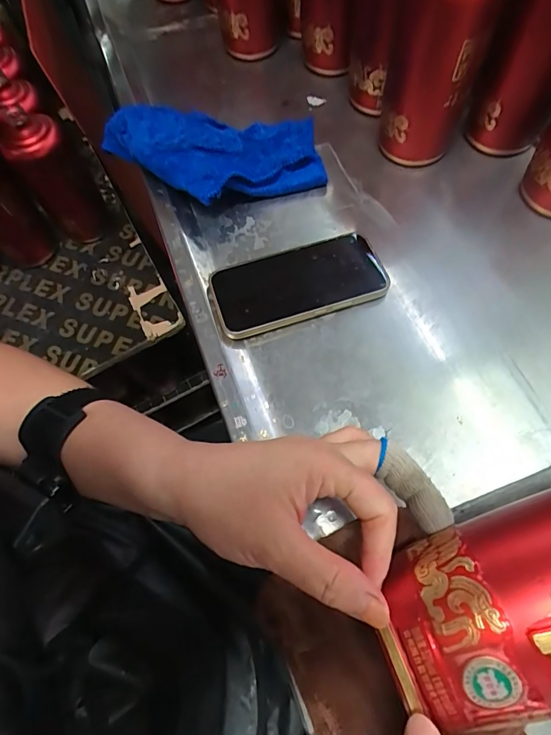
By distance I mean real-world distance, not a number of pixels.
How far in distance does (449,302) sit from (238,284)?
196 millimetres

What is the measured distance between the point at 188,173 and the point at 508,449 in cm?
36.7

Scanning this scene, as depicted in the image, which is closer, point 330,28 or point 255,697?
point 255,697

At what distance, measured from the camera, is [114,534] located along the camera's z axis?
34.4 centimetres

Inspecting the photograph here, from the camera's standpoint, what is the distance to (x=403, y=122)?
406 mm

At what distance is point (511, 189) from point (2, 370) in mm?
502

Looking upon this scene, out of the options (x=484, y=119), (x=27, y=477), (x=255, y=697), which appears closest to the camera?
(x=27, y=477)

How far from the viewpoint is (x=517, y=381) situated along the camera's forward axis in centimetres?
33.6

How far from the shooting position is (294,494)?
20.4 cm

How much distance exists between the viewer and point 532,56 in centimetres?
36.6

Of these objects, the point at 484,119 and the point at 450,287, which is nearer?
the point at 450,287

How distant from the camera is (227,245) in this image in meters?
0.409

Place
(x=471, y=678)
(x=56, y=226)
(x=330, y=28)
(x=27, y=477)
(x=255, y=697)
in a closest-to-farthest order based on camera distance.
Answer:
(x=471, y=678)
(x=27, y=477)
(x=255, y=697)
(x=330, y=28)
(x=56, y=226)

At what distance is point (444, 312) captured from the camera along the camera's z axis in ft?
1.211

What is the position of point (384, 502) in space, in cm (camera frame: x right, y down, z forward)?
(5.5, 6.9, 20.5)

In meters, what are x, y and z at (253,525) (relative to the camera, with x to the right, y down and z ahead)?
(-0.010, 0.075, 0.193)

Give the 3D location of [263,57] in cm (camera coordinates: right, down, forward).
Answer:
(-1.6, -41.1, 53.7)

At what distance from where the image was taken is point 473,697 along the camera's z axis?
171mm

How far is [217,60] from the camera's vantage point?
54.6 cm

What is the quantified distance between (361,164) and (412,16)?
128 millimetres

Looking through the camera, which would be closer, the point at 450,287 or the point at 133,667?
the point at 133,667

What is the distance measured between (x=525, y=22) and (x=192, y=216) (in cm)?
34.1

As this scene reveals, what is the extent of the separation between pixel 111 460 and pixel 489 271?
373 millimetres
